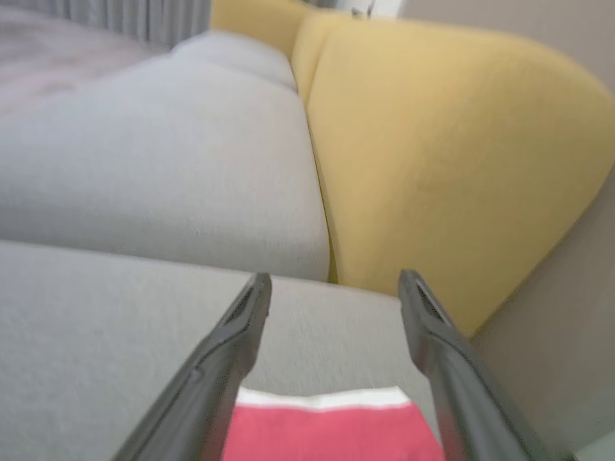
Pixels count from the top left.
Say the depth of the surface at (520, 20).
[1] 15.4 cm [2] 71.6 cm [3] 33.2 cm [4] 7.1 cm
2
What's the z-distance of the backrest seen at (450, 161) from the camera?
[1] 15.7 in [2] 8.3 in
1
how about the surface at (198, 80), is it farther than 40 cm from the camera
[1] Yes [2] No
1
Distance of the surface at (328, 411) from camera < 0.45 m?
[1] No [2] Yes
2
